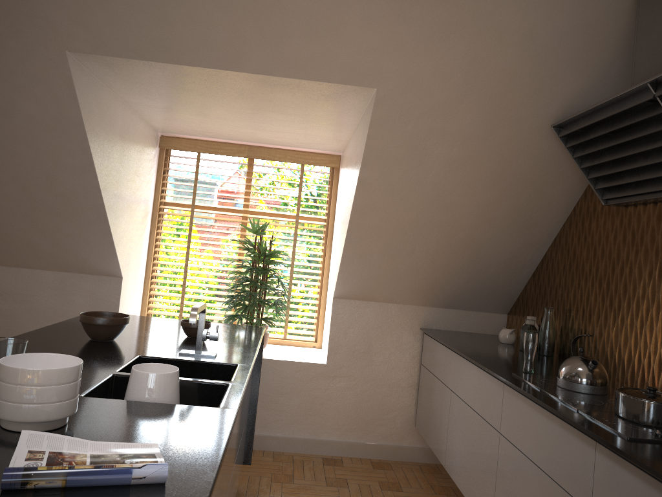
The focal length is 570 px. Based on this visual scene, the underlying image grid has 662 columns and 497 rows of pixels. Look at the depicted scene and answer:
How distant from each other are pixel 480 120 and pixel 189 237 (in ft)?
8.40

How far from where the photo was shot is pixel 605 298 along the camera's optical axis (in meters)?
2.86

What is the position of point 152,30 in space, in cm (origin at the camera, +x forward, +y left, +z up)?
(255, 79, 86)

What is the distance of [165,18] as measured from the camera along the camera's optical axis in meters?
2.51

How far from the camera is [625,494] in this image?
5.18ft

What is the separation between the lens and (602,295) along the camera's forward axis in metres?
2.89

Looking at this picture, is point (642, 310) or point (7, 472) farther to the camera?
point (642, 310)

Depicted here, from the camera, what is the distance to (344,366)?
4.01m

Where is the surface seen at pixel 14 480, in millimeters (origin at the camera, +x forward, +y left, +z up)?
(997, 551, -446)

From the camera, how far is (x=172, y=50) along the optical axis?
2.62 metres

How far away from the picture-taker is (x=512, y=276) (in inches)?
149

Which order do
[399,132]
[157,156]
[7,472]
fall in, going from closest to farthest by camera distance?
[7,472]
[399,132]
[157,156]

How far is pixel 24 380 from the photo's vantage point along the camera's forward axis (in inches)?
50.4

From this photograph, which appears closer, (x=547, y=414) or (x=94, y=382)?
(x=94, y=382)

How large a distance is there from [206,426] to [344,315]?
260 cm

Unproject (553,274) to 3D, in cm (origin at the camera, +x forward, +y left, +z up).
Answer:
(346, -134, -30)

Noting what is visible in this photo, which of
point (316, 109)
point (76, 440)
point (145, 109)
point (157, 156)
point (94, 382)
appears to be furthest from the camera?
point (157, 156)

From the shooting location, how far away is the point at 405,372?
4.03 m

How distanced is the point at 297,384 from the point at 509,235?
5.74 ft

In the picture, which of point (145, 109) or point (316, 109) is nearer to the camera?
point (316, 109)

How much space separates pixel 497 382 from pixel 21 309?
123 inches

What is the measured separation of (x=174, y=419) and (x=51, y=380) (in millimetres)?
337

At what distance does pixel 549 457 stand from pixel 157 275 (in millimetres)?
3279
